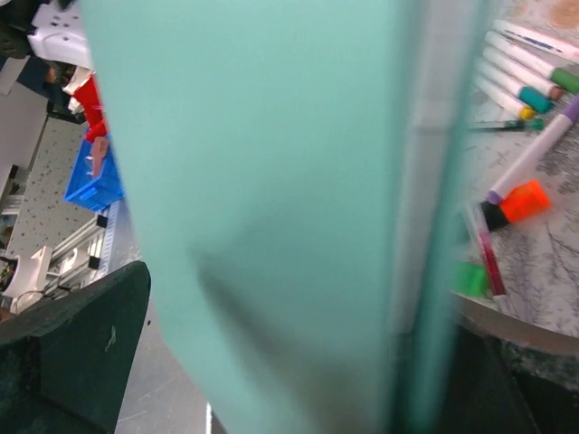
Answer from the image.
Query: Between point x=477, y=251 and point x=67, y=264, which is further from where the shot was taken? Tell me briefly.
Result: Point x=67, y=264 sits farther back.
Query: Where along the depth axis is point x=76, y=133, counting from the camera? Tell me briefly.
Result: Around 2.343 metres.
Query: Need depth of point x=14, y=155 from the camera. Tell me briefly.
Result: 2.103 metres from the camera.
